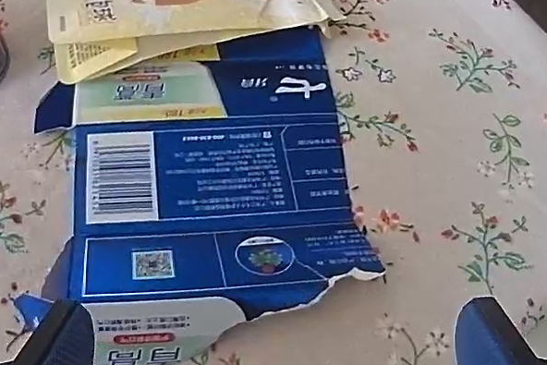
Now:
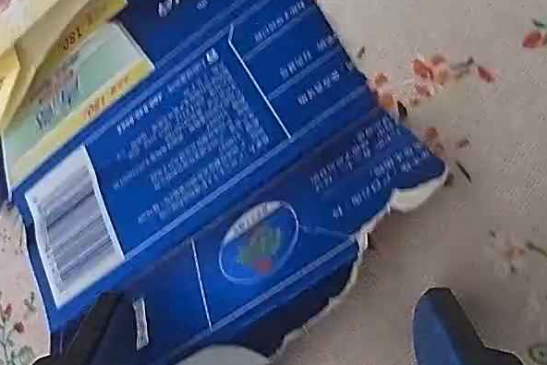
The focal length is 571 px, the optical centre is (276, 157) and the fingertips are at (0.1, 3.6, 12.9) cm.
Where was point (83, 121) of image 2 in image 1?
[159, 116]
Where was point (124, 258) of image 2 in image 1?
[158, 219]
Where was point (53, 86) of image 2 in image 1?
[139, 75]
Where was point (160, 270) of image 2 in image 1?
[185, 239]
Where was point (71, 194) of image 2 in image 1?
[129, 157]
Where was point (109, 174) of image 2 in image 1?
[166, 161]
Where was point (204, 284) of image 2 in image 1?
[222, 261]
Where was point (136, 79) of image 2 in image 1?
[210, 115]
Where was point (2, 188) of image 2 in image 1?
[61, 117]
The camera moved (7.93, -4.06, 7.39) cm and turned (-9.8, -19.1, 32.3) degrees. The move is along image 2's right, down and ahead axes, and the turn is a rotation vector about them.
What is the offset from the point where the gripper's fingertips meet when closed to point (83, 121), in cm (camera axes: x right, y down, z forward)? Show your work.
In image 1: (159, 116)
Lens distortion: small
Corrected for the turn = (159, 116) rotated by (9.8, 19.1, -32.3) degrees = (310, 39)
Shift in x = 310 - 83 = 227 px
Pixels from centre = 310 - 276 = 34 px
Depth = (focal length * move right - pixels from centre * move ahead) / shift = (571 * 7.93 - 34 * 7.39) / 227 = (4528.03 - 251.26) / 227 = 4276.77 / 227 = 18.8 cm
Right of the camera: about -6.7 cm
Down from the camera: about -1.2 cm
From the fingertips = (right, down, depth) - fingertips = (-6.7, -1.2, 18.8) - (0.1, 3.6, 12.9) = (-6.8, -4.8, 5.9) cm
If I closed now, would that point be between the fingertips? no
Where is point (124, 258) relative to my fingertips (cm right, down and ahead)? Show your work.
In image 1: (158, 219)
Lens distortion: small
Corrected for the turn = (158, 219) rotated by (9.8, 19.1, -32.3) degrees = (365, 125)
Shift in x = 365 - 124 = 241 px
Pixels from centre = 365 - 276 = 89 px
Depth = (focal length * move right - pixels from centre * move ahead) / shift = (571 * 7.93 - 89 * 7.39) / 241 = (4528.03 - 657.71) / 241 = 3870.32 / 241 = 16.1 cm
Right of the camera: about -4.4 cm
Down from the camera: about 3.0 cm
From the fingertips = (right, down, depth) - fingertips = (-4.4, 3.0, 16.1) - (0.1, 3.6, 12.9) = (-4.5, -0.6, 3.2) cm
If I closed now, would that point be between the fingertips? no
